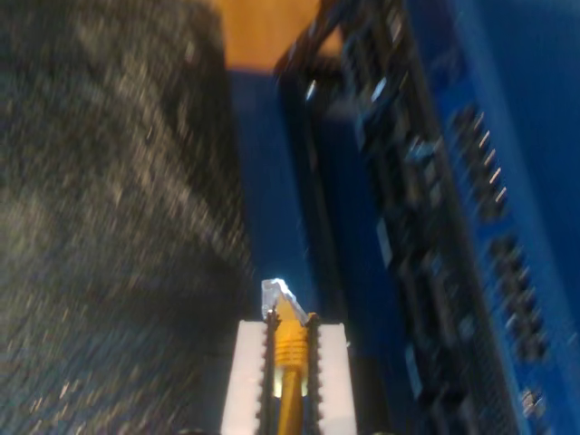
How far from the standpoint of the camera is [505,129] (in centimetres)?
37.5

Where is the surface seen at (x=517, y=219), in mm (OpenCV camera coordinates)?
(145, 3, 365)

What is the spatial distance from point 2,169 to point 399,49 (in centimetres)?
32.0

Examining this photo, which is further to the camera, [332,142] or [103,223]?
[332,142]

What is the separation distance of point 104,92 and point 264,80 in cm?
18.9

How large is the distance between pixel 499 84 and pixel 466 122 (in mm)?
33

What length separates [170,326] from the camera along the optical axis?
0.461 metres

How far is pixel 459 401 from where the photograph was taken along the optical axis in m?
0.402

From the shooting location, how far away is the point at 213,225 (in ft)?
1.635

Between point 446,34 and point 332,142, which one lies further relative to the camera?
point 332,142

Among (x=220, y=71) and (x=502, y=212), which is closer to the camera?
(x=502, y=212)

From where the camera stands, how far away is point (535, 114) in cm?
39.5

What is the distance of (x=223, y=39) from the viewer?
54.8cm

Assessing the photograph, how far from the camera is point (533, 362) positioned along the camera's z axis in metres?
0.359

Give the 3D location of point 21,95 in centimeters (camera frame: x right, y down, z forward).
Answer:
(-21.8, -9.5, 44.0)

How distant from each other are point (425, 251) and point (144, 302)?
0.230 meters

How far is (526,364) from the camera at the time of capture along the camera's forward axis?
36.4cm
